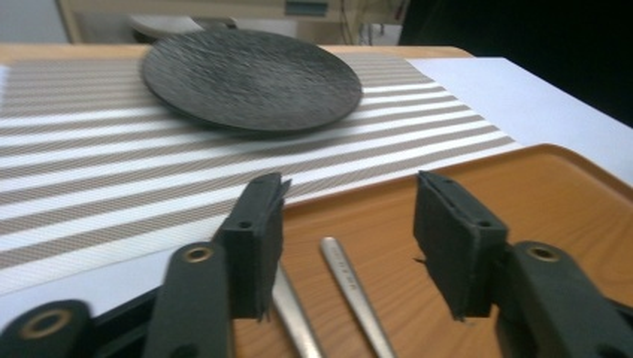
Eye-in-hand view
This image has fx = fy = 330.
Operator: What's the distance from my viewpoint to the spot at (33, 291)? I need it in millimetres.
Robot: 151 mm
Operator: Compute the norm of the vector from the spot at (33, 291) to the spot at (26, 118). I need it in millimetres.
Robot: 152 mm
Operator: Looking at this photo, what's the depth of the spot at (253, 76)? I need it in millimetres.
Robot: 332 mm
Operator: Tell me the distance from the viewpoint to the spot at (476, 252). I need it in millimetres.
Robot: 72 mm
